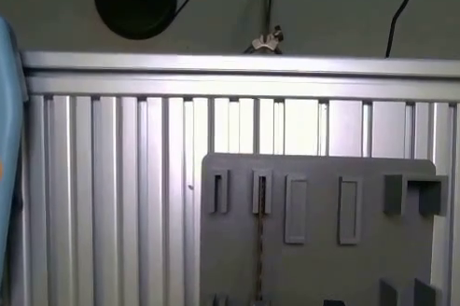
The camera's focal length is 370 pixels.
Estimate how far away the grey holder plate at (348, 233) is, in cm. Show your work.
True size ≈ 20.4 cm
Edges: (201, 273), (429, 279)
Apparent size = √((429 - 201)² + (279 - 273)²) = 228 px
Depth = focal length × true size / apparent size = 370 × 20.4 / 228 = 33.1 cm
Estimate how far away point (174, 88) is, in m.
0.318
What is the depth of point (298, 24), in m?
1.103
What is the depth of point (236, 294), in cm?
32.1
